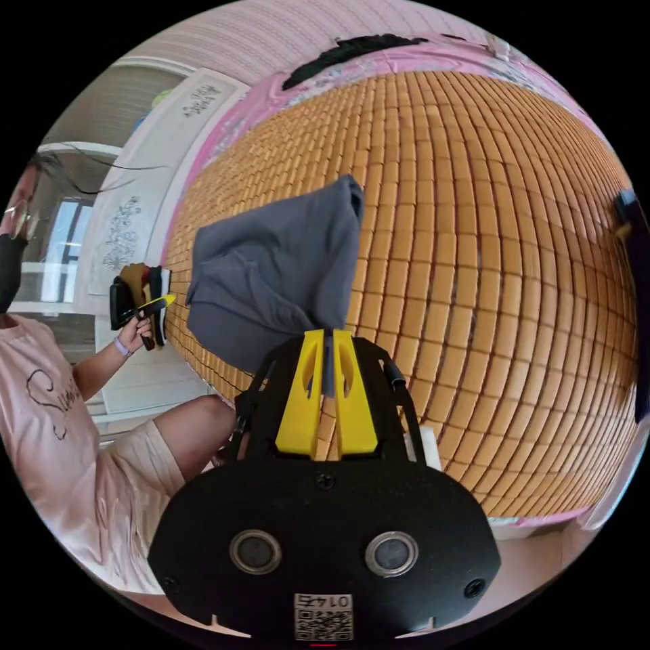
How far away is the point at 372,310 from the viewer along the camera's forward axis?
216 millimetres

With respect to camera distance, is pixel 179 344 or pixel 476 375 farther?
pixel 179 344

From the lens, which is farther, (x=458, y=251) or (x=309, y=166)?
(x=309, y=166)

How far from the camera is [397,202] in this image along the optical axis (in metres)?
0.202

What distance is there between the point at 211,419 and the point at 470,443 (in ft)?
2.144

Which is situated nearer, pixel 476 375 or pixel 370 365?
pixel 370 365

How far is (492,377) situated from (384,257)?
0.584ft

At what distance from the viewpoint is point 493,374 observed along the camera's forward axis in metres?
0.142

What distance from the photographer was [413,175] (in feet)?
0.616

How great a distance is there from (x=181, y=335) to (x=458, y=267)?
0.742m

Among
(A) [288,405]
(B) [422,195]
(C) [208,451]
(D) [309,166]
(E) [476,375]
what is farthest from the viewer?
(C) [208,451]

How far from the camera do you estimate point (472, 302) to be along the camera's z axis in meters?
0.156

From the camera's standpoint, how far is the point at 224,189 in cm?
44.6

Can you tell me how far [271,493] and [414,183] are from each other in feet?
1.021

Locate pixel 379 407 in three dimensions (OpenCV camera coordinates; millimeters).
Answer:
(21, 30, 70)

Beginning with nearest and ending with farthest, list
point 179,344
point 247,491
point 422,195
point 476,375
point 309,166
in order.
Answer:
point 247,491, point 476,375, point 422,195, point 309,166, point 179,344

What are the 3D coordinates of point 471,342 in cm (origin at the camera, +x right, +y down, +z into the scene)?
(14.6, 1.2, 15.6)

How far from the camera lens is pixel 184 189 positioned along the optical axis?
75.7cm

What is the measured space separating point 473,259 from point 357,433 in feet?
0.668

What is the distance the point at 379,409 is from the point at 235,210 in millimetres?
526

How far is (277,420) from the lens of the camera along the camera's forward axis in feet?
0.215

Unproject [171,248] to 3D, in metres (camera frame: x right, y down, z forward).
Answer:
(-0.784, -0.421, 0.721)

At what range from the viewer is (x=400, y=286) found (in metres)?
0.199
